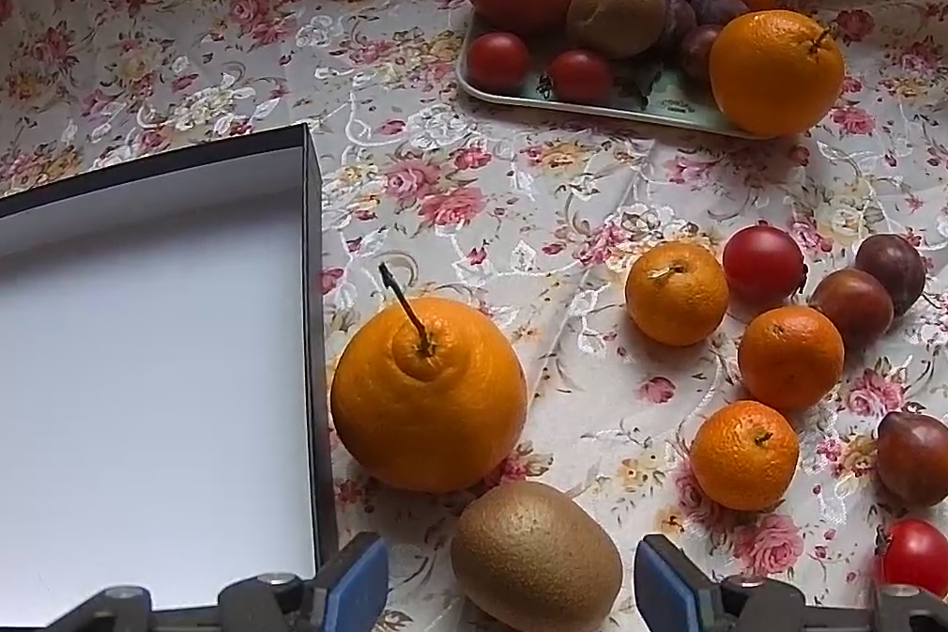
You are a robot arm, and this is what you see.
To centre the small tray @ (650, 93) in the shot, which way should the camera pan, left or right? right
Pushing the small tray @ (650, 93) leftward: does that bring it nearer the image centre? yes
